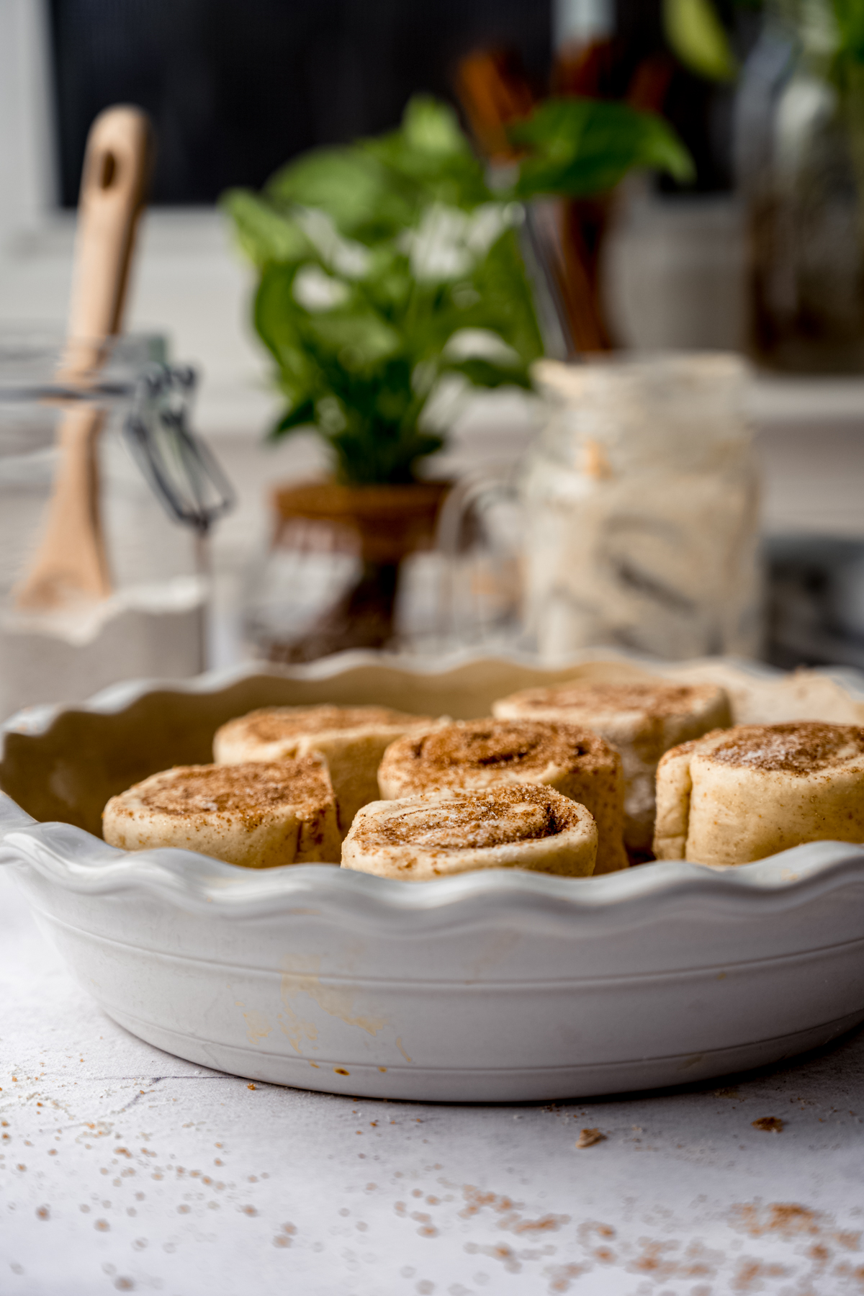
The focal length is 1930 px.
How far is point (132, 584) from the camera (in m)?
0.818
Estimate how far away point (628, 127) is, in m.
0.890
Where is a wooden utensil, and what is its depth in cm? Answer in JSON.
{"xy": [84, 351], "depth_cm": 78.6}
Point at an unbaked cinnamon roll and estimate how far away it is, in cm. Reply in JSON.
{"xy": [471, 834], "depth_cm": 54.8}
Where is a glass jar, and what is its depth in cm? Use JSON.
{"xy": [641, 511], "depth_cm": 81.7}
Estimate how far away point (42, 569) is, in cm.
81.3
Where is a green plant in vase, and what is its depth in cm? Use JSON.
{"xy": [410, 306], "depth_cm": 90.8}
